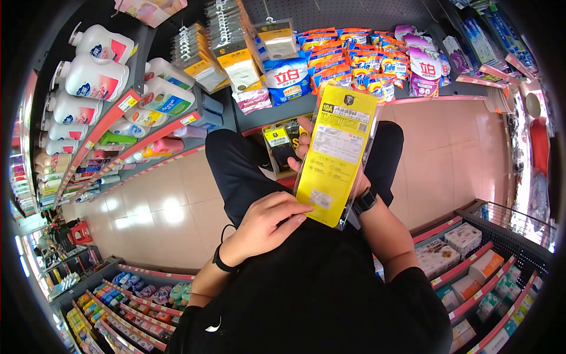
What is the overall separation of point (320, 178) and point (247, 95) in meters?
0.694

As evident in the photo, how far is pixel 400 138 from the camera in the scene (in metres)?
0.511

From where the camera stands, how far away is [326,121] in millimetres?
287

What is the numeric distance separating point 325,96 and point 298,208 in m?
0.192

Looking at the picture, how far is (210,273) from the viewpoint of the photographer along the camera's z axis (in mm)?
308

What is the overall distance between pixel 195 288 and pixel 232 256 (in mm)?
159

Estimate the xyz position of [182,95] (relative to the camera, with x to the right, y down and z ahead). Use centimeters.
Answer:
(-33.7, -26.8, 47.4)

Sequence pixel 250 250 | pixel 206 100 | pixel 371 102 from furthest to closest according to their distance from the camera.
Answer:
pixel 206 100
pixel 250 250
pixel 371 102

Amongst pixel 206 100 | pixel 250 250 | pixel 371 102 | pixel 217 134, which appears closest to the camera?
pixel 371 102

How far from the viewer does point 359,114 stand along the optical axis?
262 millimetres

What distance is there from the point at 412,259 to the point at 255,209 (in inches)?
13.00

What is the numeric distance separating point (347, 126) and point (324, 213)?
0.513 feet

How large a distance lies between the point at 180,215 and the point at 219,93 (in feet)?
3.381

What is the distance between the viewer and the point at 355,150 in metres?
0.275

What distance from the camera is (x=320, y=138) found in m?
0.295

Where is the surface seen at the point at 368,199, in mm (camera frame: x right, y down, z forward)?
(163, 43, 331)

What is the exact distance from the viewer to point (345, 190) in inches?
11.54

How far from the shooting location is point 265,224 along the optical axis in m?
0.270

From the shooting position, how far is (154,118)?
501mm

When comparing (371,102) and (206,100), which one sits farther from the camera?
(206,100)

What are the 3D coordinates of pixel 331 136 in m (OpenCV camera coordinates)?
(0.074, -0.068, 0.289)

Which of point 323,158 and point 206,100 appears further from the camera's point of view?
point 206,100
